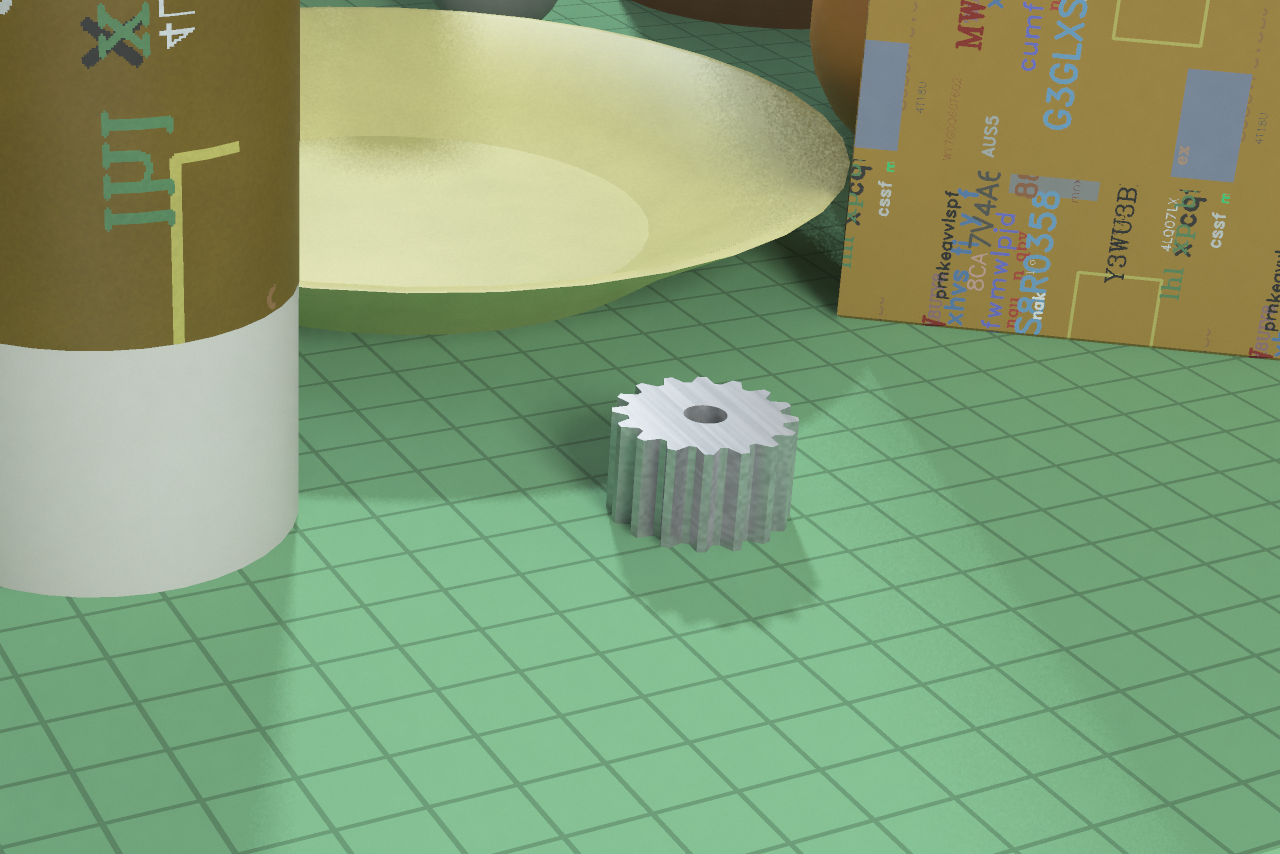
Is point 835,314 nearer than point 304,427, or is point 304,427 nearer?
point 304,427

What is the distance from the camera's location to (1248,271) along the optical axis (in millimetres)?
460

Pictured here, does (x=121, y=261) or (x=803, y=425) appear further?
(x=803, y=425)

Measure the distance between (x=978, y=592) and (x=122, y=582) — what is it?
0.433ft

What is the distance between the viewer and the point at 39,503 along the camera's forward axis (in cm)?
34.7

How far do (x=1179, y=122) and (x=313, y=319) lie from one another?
16.8 cm

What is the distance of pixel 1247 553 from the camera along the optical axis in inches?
15.37

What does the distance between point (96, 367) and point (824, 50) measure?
0.251 metres

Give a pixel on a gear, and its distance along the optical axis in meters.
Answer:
[701,463], 0.373 meters

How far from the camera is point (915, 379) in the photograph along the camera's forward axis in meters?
0.448

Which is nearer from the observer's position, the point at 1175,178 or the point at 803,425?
the point at 803,425

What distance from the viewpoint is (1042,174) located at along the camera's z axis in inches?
17.98

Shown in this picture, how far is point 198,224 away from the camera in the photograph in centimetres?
33.6

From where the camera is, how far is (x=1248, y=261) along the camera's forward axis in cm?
45.9

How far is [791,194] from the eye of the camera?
0.482 meters

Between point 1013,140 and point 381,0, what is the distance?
27.0 centimetres

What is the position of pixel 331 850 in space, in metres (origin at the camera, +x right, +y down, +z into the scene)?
(-0.039, 0.053, 0.299)

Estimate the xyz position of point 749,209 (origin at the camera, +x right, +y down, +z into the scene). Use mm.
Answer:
(23, -45, 487)
